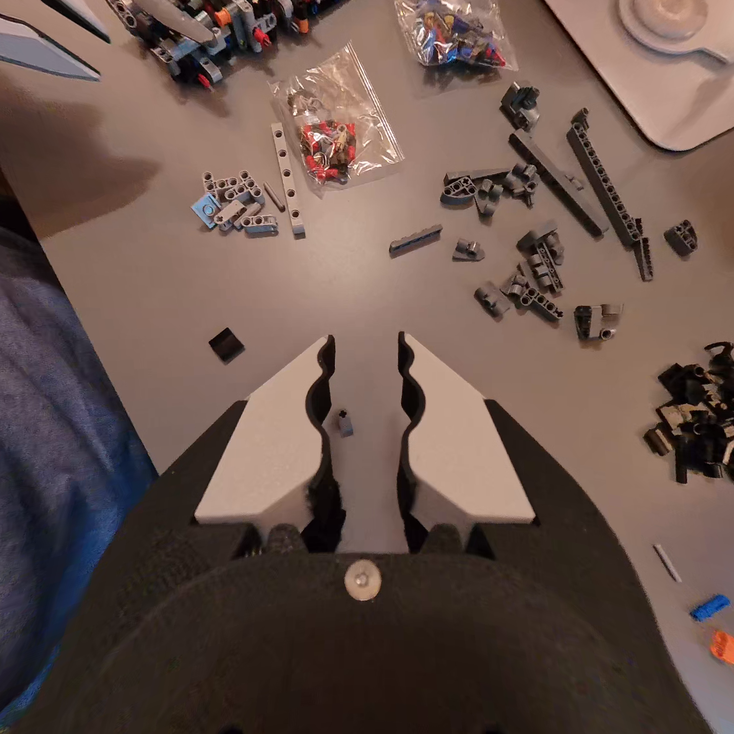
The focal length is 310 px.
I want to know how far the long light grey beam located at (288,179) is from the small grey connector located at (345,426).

~17.6 centimeters

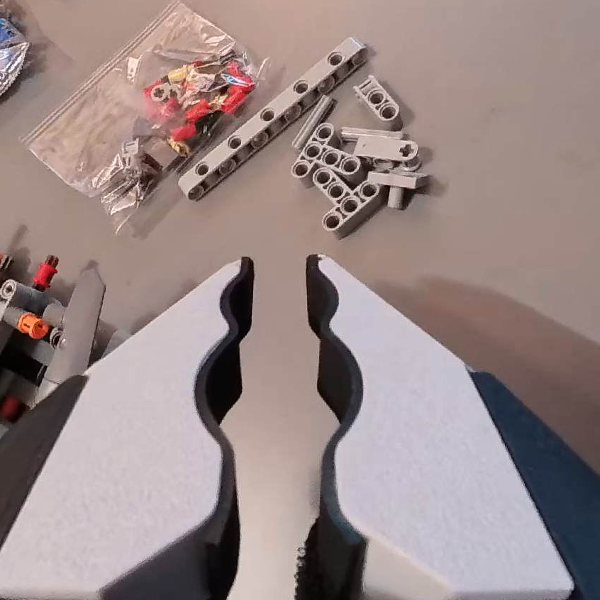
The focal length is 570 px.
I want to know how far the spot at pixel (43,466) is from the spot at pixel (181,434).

~1.9 centimeters

